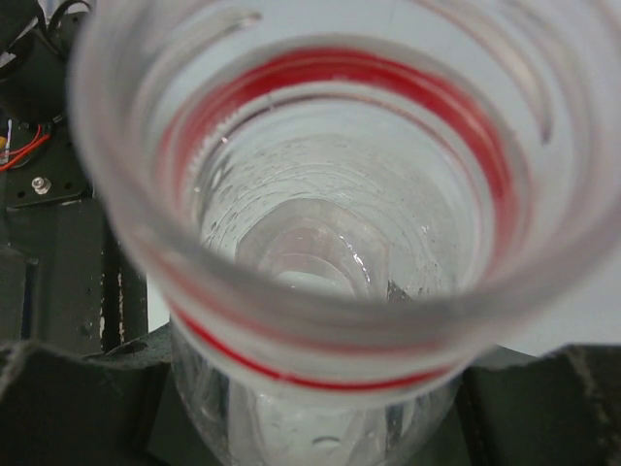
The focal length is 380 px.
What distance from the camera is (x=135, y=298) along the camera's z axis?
29.0 centimetres

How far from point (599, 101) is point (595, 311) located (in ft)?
0.577

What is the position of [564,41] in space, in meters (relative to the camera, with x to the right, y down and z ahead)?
(0.217, -0.170, 0.327)

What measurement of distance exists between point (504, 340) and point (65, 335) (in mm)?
321

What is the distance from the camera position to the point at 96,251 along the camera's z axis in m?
0.300

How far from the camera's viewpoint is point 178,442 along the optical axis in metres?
0.064

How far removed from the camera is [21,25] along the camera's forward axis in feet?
0.849

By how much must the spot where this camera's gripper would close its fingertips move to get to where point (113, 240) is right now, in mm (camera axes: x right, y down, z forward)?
(-162, -13, 155)

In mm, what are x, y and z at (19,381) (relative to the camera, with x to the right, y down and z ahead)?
(-26, 13, 32)

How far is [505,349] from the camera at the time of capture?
0.256 metres

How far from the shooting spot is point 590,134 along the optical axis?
1.006ft

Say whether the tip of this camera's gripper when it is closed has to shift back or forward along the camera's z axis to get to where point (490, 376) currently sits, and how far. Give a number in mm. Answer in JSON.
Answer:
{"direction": "back", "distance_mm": 106}

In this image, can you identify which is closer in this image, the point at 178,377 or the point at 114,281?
the point at 178,377

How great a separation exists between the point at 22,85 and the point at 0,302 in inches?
6.62

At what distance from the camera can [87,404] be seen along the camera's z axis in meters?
0.040

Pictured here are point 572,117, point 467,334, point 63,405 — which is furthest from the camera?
point 572,117

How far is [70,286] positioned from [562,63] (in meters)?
0.445

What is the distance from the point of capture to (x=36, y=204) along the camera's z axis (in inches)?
12.27

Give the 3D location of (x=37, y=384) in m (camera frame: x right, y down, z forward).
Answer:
(-0.024, 0.013, 0.033)

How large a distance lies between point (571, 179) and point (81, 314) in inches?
15.60

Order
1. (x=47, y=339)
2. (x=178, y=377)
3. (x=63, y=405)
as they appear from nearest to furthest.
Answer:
(x=63, y=405)
(x=178, y=377)
(x=47, y=339)

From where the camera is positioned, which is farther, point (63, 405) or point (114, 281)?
point (114, 281)

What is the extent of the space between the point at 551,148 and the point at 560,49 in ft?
0.304

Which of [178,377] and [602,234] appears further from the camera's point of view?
[602,234]

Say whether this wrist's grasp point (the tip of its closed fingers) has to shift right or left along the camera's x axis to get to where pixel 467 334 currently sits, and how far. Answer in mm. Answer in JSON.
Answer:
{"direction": "right", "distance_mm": 106}

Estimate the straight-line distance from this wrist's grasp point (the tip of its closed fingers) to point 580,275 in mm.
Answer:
243

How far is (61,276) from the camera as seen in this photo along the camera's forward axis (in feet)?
0.968
